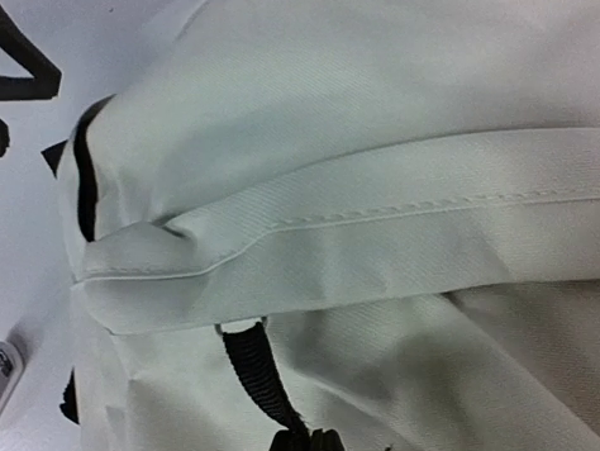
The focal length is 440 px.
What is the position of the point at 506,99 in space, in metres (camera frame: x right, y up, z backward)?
(0.086, 0.052, -0.162)

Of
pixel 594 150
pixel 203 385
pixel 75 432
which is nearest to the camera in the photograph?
pixel 594 150

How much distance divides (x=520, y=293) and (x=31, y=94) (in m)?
0.244

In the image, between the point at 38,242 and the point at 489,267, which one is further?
the point at 38,242

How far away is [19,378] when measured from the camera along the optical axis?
266 mm

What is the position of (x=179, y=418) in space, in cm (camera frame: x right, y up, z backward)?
(-5.5, -8.7, -18.0)

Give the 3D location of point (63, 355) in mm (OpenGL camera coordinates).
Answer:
(-162, -88, -261)

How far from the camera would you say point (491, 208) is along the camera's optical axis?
0.147 meters

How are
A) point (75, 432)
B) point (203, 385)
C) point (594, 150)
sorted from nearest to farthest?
point (594, 150)
point (203, 385)
point (75, 432)

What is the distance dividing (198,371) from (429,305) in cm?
10.4

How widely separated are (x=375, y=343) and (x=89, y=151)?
0.156 metres

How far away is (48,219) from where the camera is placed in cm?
27.6

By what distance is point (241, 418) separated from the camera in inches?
6.84

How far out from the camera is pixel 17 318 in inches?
10.74

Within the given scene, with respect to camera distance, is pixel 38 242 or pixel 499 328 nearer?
pixel 499 328

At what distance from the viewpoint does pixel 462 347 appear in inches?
6.05

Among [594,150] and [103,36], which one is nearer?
[594,150]

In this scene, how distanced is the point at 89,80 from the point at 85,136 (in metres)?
0.122

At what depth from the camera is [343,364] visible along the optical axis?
16.4 cm

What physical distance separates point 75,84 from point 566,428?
1.177 feet

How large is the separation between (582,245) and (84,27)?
0.357 m

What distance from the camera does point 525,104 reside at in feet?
0.528

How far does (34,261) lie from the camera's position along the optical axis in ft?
0.900
